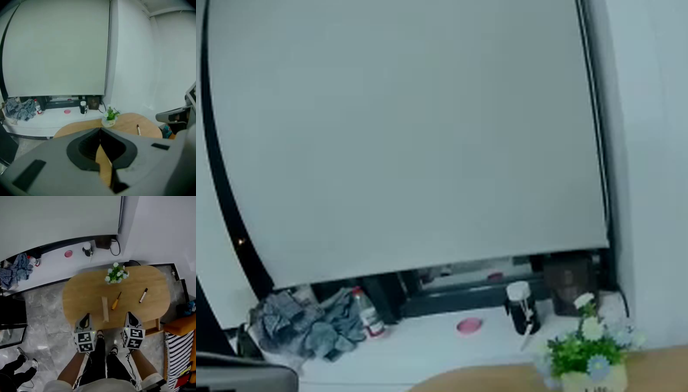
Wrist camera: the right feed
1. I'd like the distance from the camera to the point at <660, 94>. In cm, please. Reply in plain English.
The point at <660, 94> has a depth from the camera of 41.7 cm.
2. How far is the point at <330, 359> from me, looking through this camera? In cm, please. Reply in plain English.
The distance between the lens and the point at <330, 359> is 95.9 cm.
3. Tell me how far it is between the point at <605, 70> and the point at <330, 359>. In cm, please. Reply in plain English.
The straight-line distance between the point at <605, 70> and the point at <330, 359> is 129.2 cm.
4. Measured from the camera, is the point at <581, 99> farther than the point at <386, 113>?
Nope.
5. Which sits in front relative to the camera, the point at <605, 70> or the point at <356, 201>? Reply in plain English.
Depth-wise, of the point at <605, 70> and the point at <356, 201>, the nearer is the point at <605, 70>.
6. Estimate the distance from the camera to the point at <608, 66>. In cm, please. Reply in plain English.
The camera sees the point at <608, 66> at a depth of 50.4 cm.
